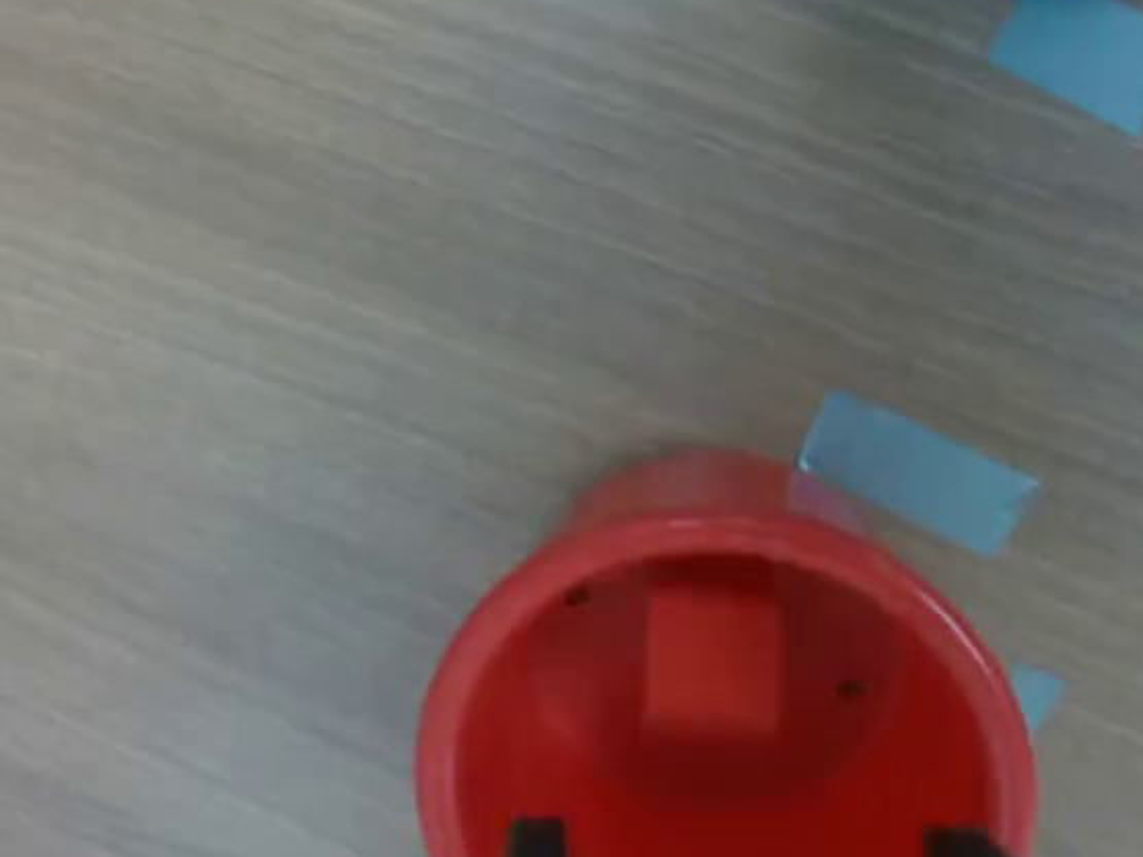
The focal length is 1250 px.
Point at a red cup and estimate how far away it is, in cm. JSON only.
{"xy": [748, 707], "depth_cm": 23.6}
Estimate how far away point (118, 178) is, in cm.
26.7
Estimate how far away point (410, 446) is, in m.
0.271
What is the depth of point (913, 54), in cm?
23.5
